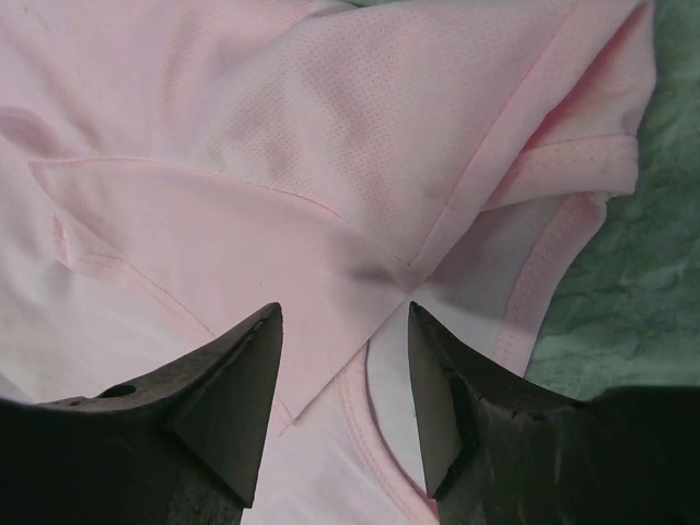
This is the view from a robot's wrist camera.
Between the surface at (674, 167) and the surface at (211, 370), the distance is 12.8 centimetres.
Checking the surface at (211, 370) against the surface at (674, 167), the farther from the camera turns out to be the surface at (674, 167).
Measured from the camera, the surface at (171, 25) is 15.7 centimetres away.
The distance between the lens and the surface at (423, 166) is 12.4 centimetres.
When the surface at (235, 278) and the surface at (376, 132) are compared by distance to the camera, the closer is the surface at (376, 132).
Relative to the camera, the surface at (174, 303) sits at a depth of 21.9 centimetres.
